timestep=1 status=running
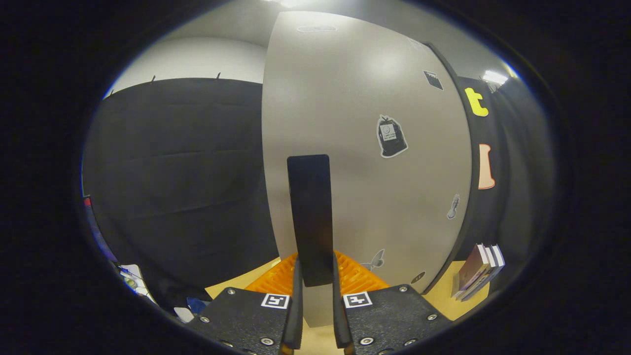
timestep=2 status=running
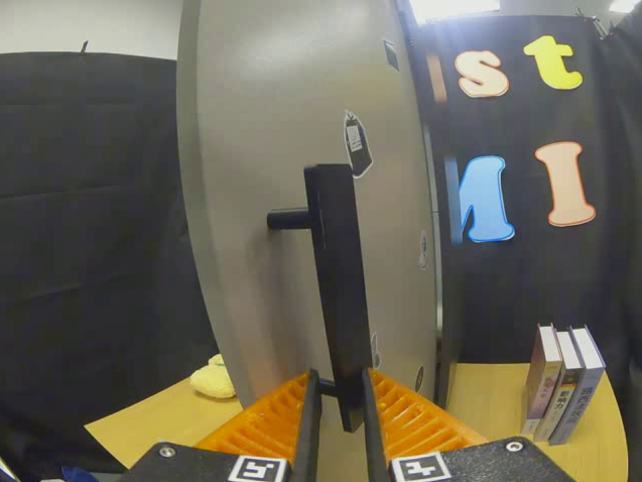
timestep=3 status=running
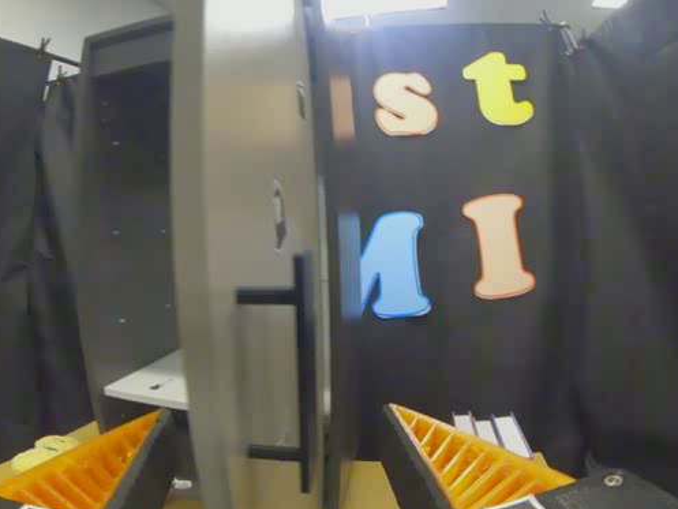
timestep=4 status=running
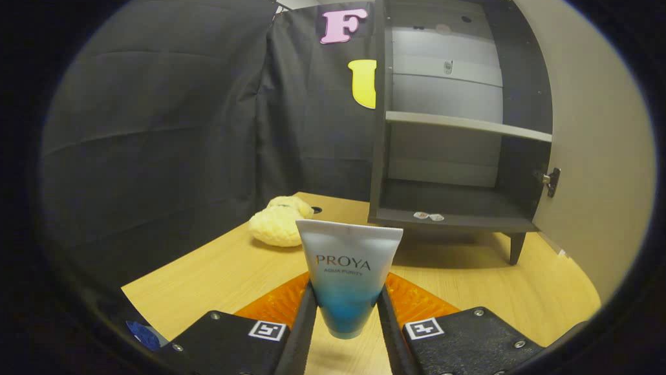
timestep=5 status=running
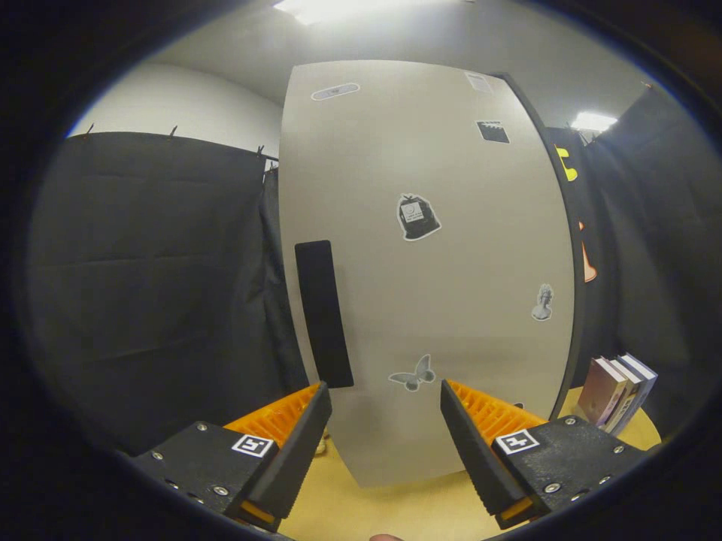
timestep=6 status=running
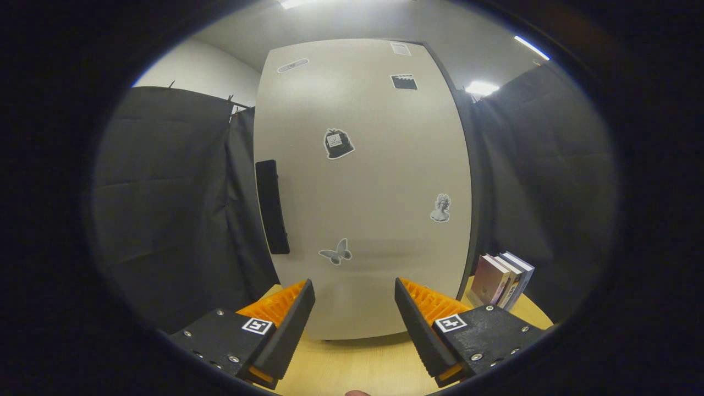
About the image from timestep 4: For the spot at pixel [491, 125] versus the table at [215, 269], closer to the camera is the spot at pixel [491, 125].
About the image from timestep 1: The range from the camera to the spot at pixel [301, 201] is 11.4 cm.
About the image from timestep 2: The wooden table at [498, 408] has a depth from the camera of 55.5 cm.
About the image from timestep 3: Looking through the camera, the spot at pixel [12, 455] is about 94.2 cm away.
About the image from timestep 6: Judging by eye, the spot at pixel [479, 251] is 77.4 cm from the camera.
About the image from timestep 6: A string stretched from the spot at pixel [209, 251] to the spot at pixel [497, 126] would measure 172.5 cm.
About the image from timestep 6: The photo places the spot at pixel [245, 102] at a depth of 103.2 cm.
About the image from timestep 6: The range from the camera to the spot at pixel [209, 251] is 68.3 cm.
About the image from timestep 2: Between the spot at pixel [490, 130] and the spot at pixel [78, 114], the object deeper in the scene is the spot at pixel [78, 114].
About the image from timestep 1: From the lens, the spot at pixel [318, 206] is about 11.5 cm away.
